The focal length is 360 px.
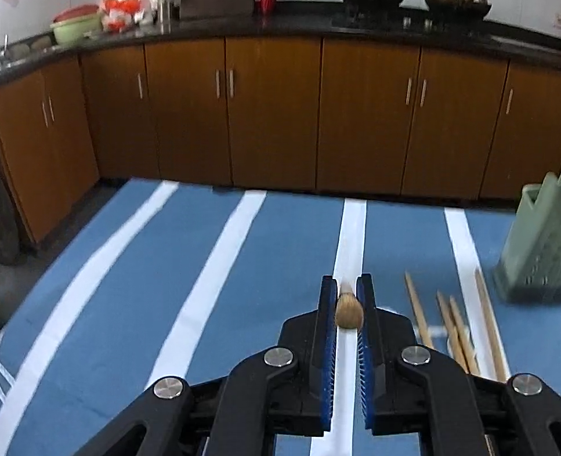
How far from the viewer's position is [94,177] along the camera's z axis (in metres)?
1.682

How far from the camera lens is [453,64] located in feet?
3.770

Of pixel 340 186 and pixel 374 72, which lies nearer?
pixel 374 72

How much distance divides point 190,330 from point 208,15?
1.809 metres

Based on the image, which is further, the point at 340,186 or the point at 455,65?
the point at 340,186

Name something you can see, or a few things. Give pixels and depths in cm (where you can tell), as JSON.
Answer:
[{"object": "table", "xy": [209, 261], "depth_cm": 37.2}, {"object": "single chopstick", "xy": [350, 314]}]

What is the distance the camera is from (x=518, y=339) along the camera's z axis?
0.263 m

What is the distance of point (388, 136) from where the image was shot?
1.377 metres

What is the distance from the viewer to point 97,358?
10.62 inches

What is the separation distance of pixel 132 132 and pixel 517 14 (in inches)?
82.32

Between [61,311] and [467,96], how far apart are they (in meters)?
1.449

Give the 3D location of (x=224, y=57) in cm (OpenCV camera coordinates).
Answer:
(-24.3, -65.7, 128.5)

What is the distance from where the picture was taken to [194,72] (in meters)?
1.339

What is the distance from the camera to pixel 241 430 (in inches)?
2.17

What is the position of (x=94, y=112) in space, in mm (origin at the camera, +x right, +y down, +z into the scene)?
(-932, -523, 1516)

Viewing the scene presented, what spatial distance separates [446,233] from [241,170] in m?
1.270

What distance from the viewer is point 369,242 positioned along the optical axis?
0.389 meters

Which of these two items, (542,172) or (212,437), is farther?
(542,172)
